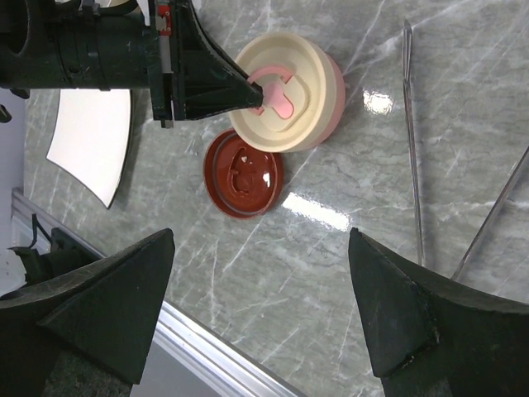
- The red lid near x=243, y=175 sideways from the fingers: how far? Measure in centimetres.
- 3.2 centimetres to the left
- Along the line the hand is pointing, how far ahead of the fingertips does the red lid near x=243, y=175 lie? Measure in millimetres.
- ~212 millimetres
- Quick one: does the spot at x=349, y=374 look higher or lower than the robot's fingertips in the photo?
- lower
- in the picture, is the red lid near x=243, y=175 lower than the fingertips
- no
